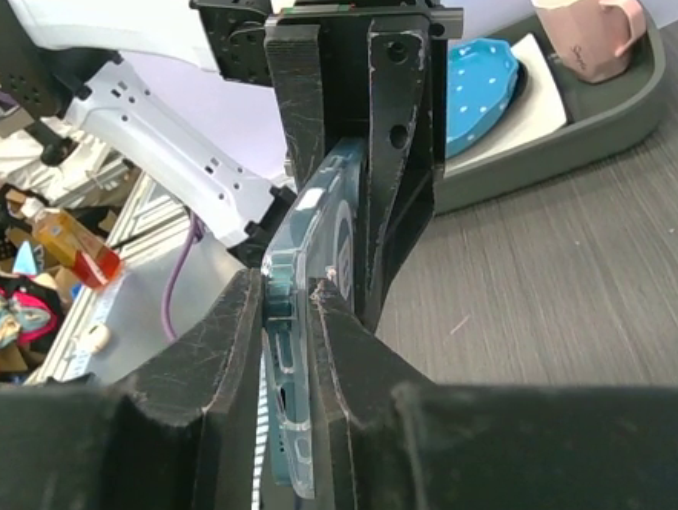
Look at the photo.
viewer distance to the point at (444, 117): 26.8 cm.
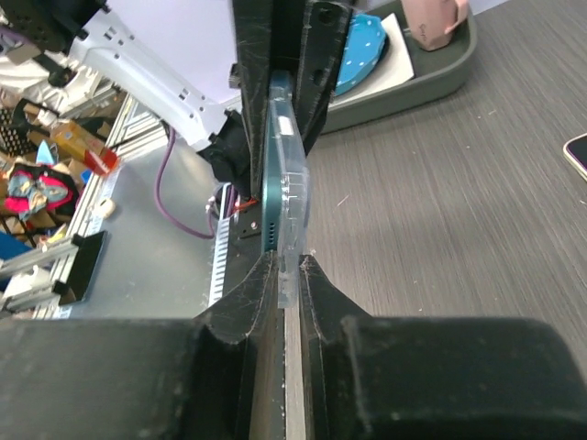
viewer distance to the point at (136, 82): 45.1 cm.
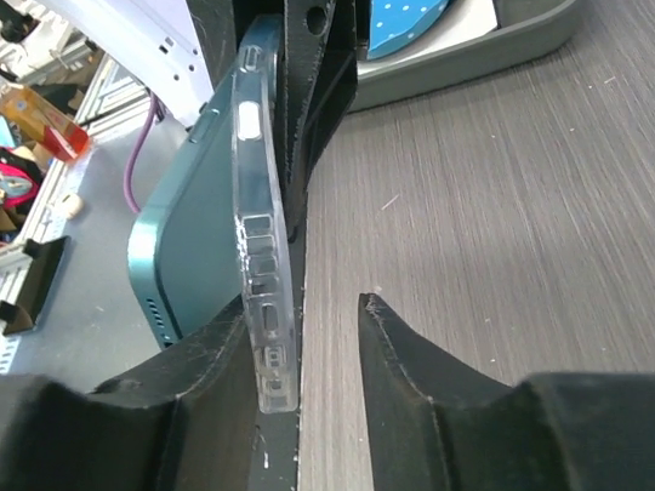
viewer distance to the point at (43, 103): 83.5 cm.
